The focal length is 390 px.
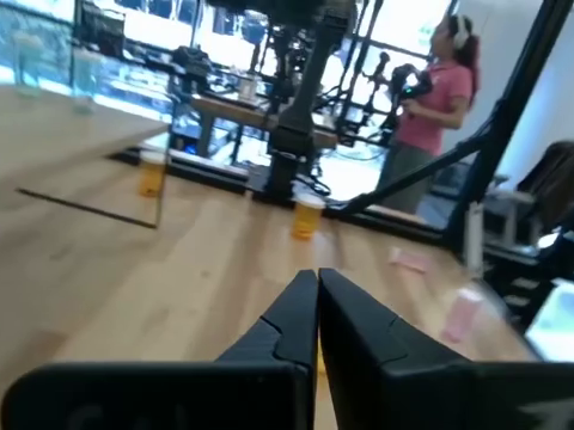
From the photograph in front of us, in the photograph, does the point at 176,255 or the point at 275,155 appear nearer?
the point at 176,255

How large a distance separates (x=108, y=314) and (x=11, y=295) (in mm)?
86

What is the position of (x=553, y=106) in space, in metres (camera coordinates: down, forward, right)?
(-0.975, 3.508, 2.395)

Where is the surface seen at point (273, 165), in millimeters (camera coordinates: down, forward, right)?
(-97, 759, -28)

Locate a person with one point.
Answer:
(438, 97)

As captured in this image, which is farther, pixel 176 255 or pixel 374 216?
pixel 374 216

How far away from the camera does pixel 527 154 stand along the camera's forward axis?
3.479 meters

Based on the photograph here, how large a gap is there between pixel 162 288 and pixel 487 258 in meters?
0.655

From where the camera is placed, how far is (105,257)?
43.7 cm

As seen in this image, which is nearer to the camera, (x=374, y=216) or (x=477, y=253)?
(x=477, y=253)

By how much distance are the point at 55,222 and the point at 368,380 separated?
0.513 metres

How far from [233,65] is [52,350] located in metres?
3.716

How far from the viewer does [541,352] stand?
50.1 cm

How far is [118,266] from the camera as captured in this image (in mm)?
426

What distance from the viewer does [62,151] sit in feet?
0.934

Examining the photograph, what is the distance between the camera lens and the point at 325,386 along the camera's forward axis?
1.111ft

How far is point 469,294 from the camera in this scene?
461mm

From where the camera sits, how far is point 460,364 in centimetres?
3.7
